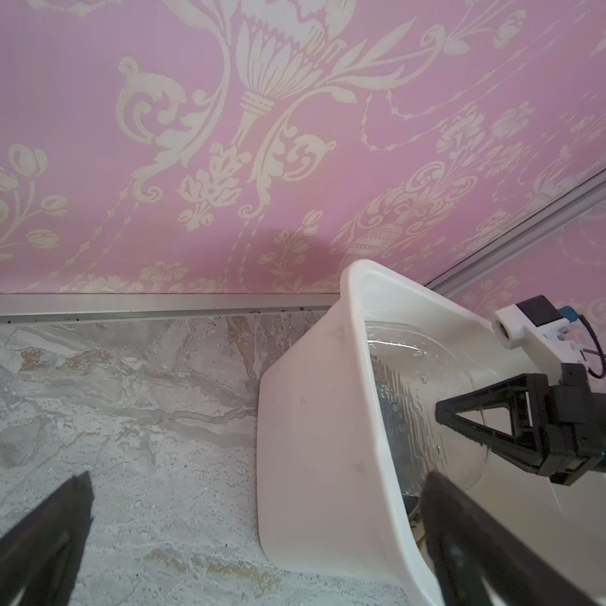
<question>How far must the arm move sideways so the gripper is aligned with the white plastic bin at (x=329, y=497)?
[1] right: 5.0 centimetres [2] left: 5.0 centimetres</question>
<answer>[1] right: 5.0 centimetres</answer>
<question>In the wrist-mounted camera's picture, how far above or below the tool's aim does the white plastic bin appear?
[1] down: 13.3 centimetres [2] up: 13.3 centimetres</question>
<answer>[1] down: 13.3 centimetres</answer>
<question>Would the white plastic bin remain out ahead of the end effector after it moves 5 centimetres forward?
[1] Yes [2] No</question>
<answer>[1] Yes</answer>
